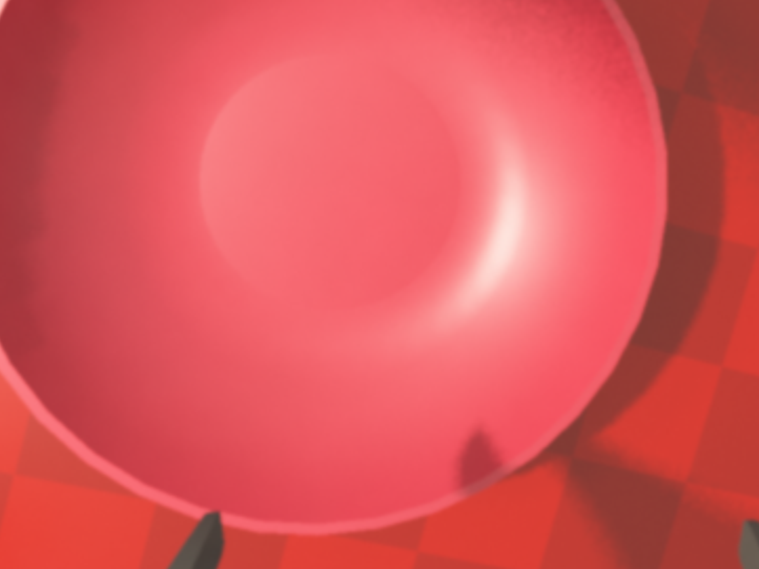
> what's the in-plane offset to the bowl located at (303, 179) from the tool tip's line
I need it in inches.
2.1 left, then 1.2 up
> what's the in-plane offset to pixel (381, 47) from the tool tip's line
I need it in inches.
1.2 left, then 2.7 up
> Which way, and how far, should the hand shift sideways to be centered on pixel (556, 507), in inches?
1.0 right
> What's the remaining forward stroke to the bowl, in inches? Leave out the unit.
4.4
> how far forward must the claw go to be level with pixel (381, 47)
I need it in inches. Leave out the unit.
4.9
